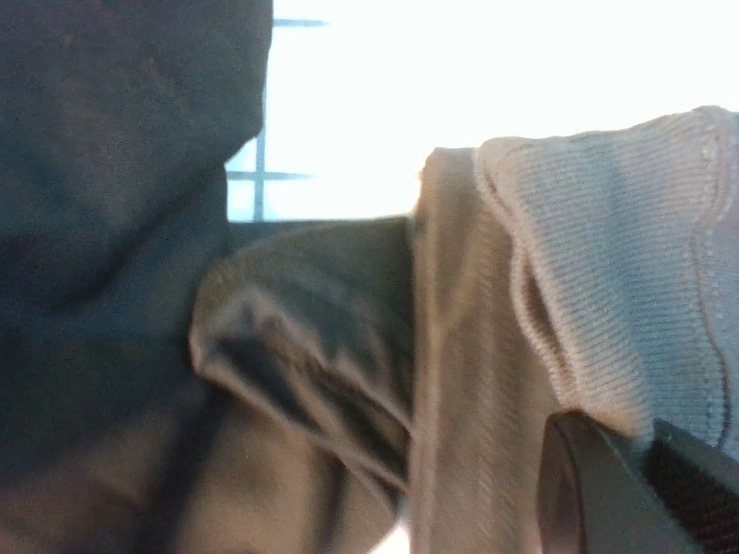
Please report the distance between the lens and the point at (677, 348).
0.122 m.
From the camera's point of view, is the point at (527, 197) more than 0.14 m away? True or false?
False.
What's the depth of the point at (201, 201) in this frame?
0.168 m.
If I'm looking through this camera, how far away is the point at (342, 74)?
0.163 m.
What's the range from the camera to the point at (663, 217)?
0.125 m.
